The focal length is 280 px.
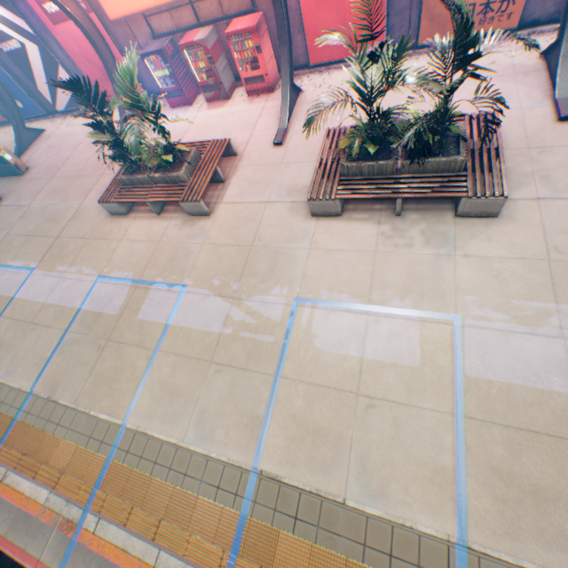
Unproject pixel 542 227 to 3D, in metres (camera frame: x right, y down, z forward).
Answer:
(4.99, -1.09, 5.48)

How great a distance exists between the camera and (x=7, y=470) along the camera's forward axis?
19.8 feet

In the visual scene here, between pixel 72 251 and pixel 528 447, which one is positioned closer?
pixel 528 447

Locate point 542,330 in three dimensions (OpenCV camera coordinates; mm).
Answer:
(4234, 763, 4648)

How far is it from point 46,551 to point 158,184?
8596 mm

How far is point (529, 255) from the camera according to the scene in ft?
17.4

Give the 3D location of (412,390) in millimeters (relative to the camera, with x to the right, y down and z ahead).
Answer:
(2138, 1768, 4734)

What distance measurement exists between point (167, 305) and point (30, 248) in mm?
6929

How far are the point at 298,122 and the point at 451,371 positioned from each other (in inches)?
336

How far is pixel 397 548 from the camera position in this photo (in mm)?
3885

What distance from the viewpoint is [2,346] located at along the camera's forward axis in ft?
26.0

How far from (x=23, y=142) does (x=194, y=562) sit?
62.8 feet

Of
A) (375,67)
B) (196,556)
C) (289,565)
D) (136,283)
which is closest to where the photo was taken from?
(289,565)

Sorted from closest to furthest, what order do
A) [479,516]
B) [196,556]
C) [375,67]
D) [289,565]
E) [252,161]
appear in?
[479,516] < [289,565] < [196,556] < [375,67] < [252,161]

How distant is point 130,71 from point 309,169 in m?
4.97

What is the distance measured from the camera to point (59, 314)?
7930mm

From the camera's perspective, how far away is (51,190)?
11672 mm

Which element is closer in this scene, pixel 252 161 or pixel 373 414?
pixel 373 414

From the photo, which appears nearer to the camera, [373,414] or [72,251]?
[373,414]

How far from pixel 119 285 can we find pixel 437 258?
7.95 m

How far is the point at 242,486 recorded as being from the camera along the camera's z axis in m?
4.73

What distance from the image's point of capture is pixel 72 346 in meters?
7.22

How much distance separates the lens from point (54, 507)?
5398mm
